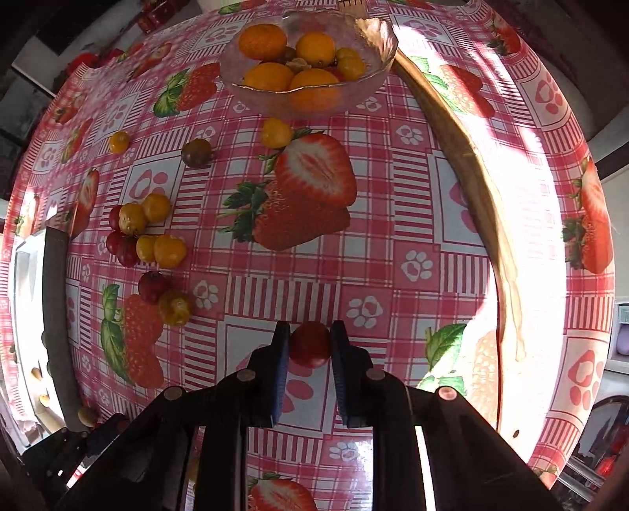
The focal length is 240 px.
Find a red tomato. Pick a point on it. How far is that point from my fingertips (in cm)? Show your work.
Where the fingertips would meet: pixel (310, 334), depth ≈ 12.9 cm
Red tomato: pixel (311, 341), depth ≈ 11.6 cm
Ahead = object depth − fingertip depth = 11.6 − 12.9 = -1.3 cm
Right of the fingertips ≈ 0.0 cm
Down from the fingertips ≈ 0.0 cm
Total distance = √(ahead² + right² + down²) = √((-1.3)² + 0.0² + 0.0²) = 1.3 cm
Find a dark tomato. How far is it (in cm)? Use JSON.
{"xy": [114, 215], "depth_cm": 14.4}
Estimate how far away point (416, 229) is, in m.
0.134
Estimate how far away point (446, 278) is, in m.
0.129
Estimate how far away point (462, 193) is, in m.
0.133
